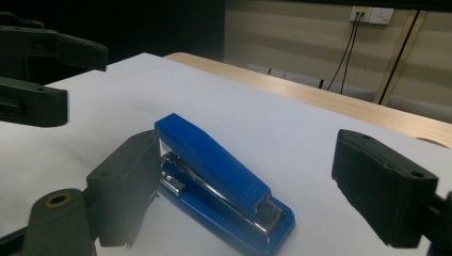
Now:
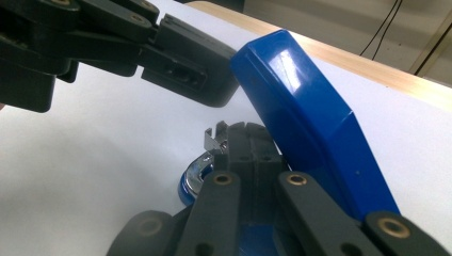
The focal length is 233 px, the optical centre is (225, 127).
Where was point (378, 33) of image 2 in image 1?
[343, 61]
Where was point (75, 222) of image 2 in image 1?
hidden
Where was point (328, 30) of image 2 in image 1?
[301, 62]
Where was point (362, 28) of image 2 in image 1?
[330, 58]
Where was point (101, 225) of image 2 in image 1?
hidden
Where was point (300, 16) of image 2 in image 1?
[275, 53]
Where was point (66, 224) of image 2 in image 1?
hidden
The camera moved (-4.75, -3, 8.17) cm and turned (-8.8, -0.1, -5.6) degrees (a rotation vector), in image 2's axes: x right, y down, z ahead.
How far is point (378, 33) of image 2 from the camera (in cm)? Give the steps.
Same point in image 1: (343, 61)
Lens distortion: small
Corrected for the turn = (343, 61) rotated by (8.8, 0.1, 5.6) degrees = (358, 33)
Parallax in x = 358 − 378 = -20 px
Pixels from centre = 358 − 225 = 133 px
Depth = (focal length × move right − pixels from centre × move ahead) ÷ parallax = (233 × (-4.75) − 133 × 8.17) ÷ (-20) = (-1106.75 − 1086.61) ÷ (-20) = -2193.36 ÷ (-20) = 109.7 cm
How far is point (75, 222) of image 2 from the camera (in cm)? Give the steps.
Same point in image 1: hidden, so can't triangulate
Depth by eye ≈ 12.8 cm
